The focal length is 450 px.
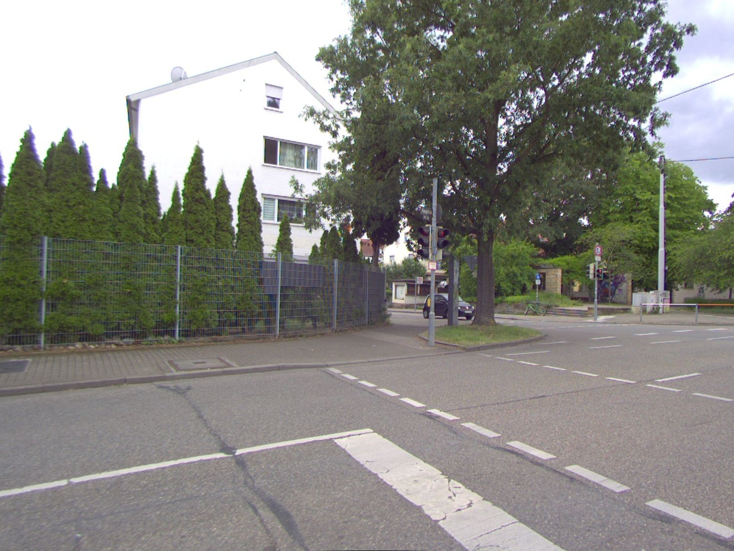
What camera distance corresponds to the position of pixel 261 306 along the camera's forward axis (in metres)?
11.9

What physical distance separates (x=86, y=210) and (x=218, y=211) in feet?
8.93

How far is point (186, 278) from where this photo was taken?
10.5m

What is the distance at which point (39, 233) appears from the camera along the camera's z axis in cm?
890

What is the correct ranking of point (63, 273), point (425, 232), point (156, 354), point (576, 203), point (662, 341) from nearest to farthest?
point (156, 354), point (63, 273), point (425, 232), point (662, 341), point (576, 203)

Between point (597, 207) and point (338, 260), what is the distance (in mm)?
35947

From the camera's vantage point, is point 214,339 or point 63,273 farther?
point 214,339

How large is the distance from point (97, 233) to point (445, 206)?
10190 mm

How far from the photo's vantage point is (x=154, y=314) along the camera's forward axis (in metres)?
10.1

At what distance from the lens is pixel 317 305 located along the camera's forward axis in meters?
13.3

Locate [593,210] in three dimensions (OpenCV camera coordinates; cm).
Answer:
(2148, -590, 4238)

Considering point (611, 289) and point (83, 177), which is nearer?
point (83, 177)

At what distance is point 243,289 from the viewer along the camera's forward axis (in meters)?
11.3

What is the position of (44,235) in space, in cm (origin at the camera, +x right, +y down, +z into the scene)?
(-627, -75, 893)

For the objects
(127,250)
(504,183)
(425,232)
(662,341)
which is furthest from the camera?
(504,183)

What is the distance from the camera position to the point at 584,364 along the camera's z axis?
881 centimetres

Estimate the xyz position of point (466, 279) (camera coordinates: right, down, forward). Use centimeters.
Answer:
(836, 34, 3765)

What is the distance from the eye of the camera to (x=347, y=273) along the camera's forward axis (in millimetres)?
14993

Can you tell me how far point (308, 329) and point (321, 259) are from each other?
2342 mm

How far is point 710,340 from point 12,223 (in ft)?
57.6

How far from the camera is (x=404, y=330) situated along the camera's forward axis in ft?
45.6

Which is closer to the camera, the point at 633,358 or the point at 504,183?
the point at 633,358

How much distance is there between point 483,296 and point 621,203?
32317mm
